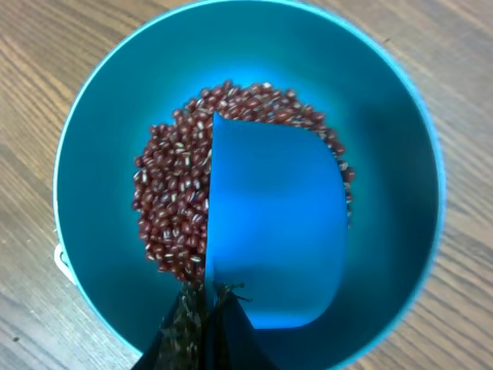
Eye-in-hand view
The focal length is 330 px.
[request] Does the ray from the fingers go within 38 mm of the blue scoop @ (x=279, y=226)? Reply YES or NO.
[reply] YES
[request] For this image, determine the depth of the blue scoop @ (x=279, y=226). Tell me briefly.
[reply] Roughly 102 mm.
